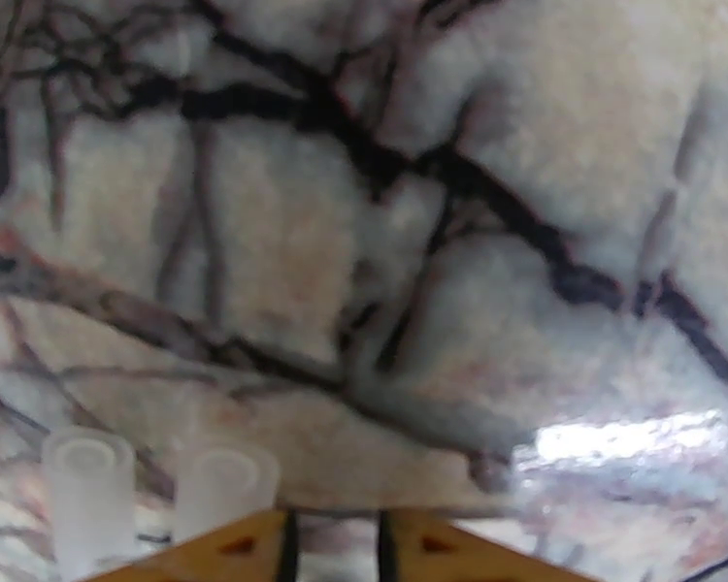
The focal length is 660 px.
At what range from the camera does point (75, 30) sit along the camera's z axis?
0.077m

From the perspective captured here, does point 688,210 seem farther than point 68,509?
No

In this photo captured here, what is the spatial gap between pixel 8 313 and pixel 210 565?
52mm

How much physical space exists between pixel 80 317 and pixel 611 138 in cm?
8.1

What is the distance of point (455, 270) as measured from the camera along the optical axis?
0.087 meters

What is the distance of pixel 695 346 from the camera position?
0.295ft

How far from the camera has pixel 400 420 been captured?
3.76 inches

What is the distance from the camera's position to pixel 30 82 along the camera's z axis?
0.262 ft

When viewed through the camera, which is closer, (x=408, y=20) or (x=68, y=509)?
(x=408, y=20)

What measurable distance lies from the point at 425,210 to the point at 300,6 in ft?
0.101

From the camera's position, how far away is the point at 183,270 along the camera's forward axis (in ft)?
0.291

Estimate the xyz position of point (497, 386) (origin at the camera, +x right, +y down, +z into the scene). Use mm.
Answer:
(19, 14, 93)

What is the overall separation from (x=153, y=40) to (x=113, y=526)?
0.083m

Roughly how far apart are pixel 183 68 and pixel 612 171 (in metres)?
0.058

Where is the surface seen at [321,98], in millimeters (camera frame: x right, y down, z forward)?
(-5, -24, 80)

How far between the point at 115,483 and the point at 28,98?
0.063 meters

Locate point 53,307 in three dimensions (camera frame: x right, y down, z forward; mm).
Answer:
(-48, 3, 92)

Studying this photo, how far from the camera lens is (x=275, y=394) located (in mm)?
95

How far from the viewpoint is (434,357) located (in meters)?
0.092

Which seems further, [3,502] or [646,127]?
[3,502]

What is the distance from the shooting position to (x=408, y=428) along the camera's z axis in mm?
96
